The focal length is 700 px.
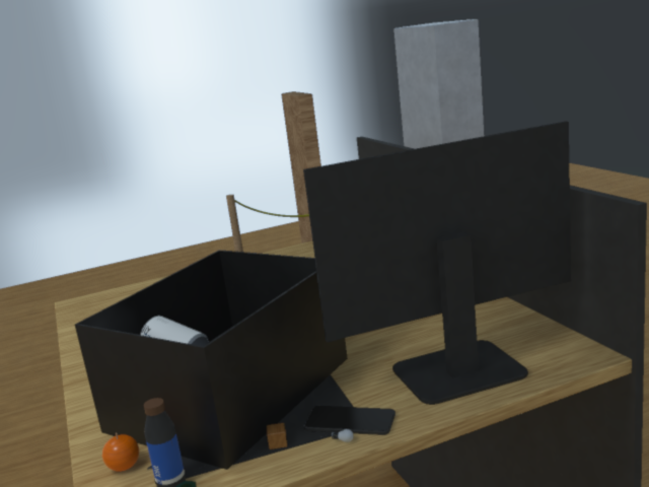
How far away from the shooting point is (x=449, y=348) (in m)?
1.29

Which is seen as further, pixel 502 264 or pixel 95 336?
pixel 502 264

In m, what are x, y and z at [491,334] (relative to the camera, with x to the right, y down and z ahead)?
(0.353, 0.192, 1.477)

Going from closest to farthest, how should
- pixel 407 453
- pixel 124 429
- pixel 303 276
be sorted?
pixel 407 453 → pixel 124 429 → pixel 303 276

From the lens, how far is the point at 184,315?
1.45 meters

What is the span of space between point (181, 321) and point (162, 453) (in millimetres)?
409

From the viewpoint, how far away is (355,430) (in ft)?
3.88

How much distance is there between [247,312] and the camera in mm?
1553

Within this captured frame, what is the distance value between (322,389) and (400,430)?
0.699 feet

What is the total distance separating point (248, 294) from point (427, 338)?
39.9 centimetres

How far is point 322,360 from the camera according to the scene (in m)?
1.37

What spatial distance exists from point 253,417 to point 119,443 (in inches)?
8.75

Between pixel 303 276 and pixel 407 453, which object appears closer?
pixel 407 453

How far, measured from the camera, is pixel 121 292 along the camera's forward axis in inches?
79.19

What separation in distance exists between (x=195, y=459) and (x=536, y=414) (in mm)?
862

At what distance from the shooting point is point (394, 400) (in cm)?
127.3

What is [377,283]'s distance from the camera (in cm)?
123.5

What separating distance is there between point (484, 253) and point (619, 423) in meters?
0.46

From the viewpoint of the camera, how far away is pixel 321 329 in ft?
4.45

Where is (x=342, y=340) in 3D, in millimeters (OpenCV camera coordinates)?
(36, 198, 1427)

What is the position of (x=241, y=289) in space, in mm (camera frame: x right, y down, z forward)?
(-182, 102, 1539)

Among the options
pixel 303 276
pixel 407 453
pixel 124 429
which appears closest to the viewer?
pixel 407 453
